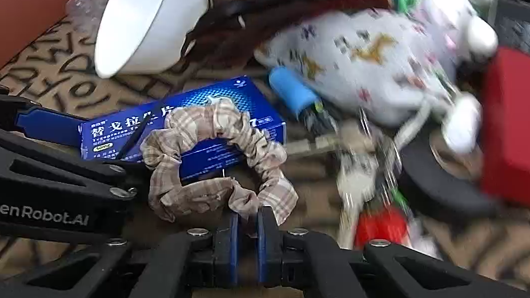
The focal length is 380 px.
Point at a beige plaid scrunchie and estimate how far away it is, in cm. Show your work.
Pixel: (203, 193)
Edge pixels: (152, 175), (286, 155)
Size in the image = sqrt((286 - 152)^2 + (175 - 155)^2) = 135 px
Physical size ≈ 6.0 cm
Distance = focal length * physical size / size in the image = 380 * 6.0 / 135 = 16.9 cm
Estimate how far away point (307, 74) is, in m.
0.240
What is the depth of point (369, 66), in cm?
20.3
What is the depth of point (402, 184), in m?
0.183
